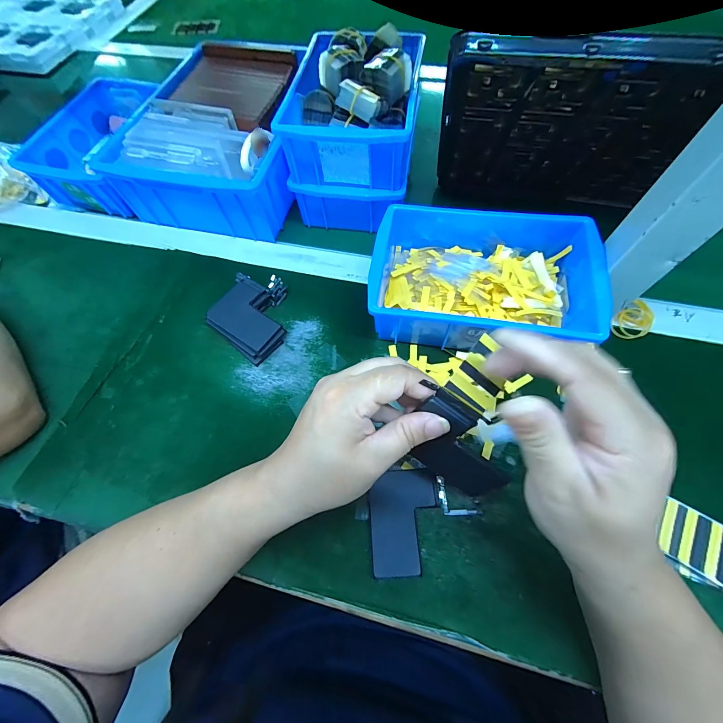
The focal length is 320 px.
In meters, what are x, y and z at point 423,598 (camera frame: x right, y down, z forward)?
(0.046, 0.176, 0.239)

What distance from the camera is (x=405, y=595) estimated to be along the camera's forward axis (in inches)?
9.48

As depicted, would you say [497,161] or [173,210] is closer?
[497,161]

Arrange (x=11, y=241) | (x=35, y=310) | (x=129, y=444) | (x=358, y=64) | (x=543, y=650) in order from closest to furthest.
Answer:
(x=543, y=650) < (x=129, y=444) < (x=358, y=64) < (x=35, y=310) < (x=11, y=241)

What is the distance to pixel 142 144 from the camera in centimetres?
38.0

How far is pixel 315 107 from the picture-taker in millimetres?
344

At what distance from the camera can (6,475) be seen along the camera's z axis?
0.964 feet

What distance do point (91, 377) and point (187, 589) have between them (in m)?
0.245

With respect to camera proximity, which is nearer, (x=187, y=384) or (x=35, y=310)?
(x=187, y=384)

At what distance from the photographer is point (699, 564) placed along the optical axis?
0.236 m

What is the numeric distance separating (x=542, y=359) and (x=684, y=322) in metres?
0.310

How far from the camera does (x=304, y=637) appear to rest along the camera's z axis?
301 millimetres

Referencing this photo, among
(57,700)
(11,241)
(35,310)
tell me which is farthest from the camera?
(11,241)

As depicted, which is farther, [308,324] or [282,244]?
[282,244]

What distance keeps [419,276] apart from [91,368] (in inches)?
13.96

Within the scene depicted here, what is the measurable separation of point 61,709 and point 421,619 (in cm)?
21.5

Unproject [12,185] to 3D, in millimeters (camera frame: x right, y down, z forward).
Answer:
(-486, -245, 449)

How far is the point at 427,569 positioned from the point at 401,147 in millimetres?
367

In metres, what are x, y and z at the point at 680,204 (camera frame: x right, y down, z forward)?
(0.212, -0.104, 0.215)

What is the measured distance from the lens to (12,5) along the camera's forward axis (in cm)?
75.4

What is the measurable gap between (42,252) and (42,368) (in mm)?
182

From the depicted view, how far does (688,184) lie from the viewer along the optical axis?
208mm

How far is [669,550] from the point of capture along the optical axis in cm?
24.2
